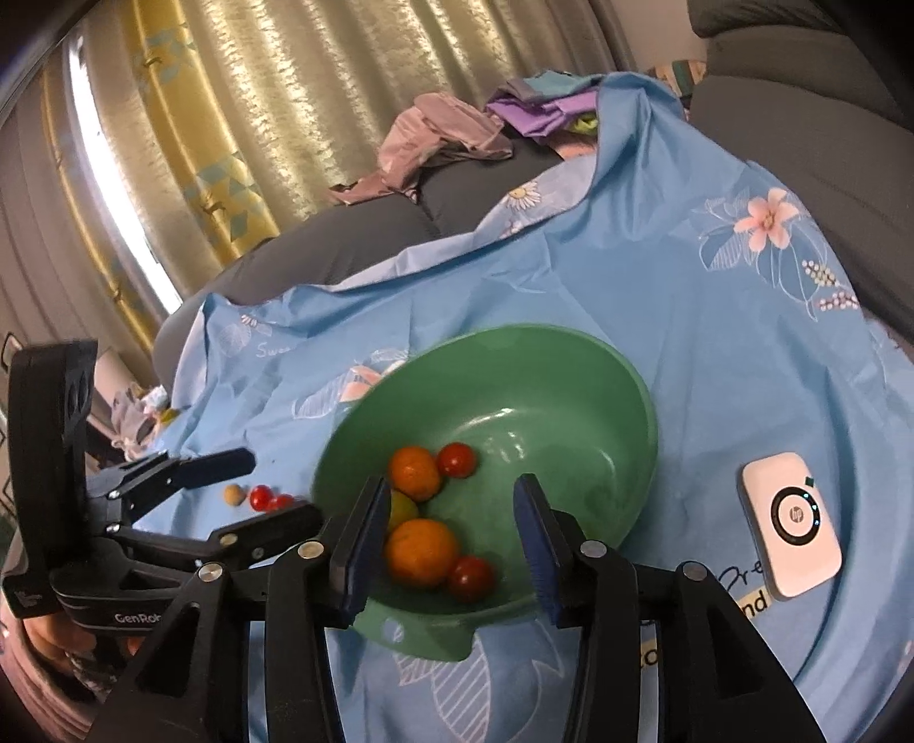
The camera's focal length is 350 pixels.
* **gripper opening for the red tomato seen at (455, 460):** 3cm
* **deeper object, the red tomato seen at (455, 460) vs the small orange fruit seen at (420, 550):** The red tomato
* **depth of the green bowl:** 26cm
